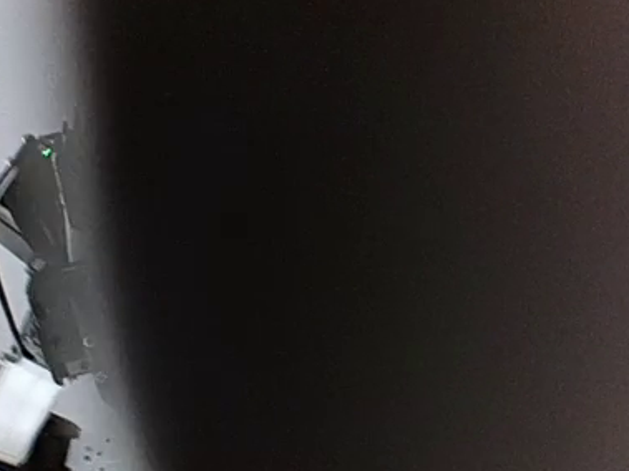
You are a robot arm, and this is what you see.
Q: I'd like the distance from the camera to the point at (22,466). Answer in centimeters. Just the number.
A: 53
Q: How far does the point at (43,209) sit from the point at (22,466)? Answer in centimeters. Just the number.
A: 37
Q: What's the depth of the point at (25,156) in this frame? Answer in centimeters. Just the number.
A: 31
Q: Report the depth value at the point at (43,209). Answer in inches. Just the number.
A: 12
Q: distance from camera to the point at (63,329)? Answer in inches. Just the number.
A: 11
